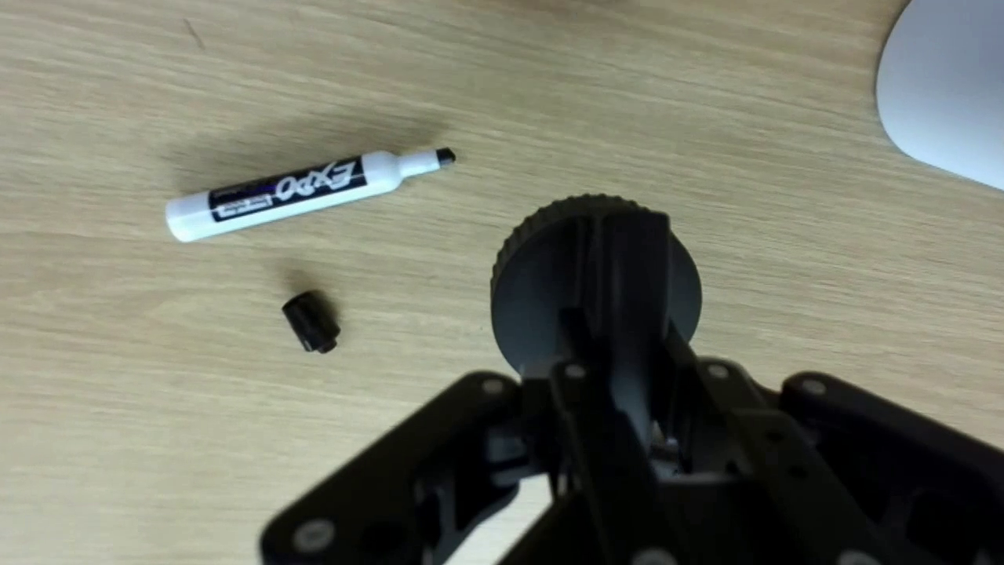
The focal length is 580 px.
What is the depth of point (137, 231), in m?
0.255
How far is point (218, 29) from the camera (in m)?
0.222
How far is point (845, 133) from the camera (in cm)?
26.0
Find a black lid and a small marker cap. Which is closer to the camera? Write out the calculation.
Black lid: pixel (532, 290), depth ≈ 16.8 cm
Small marker cap: pixel (311, 321), depth ≈ 26.7 cm
Depths: 16.8 < 26.7
Answer: black lid
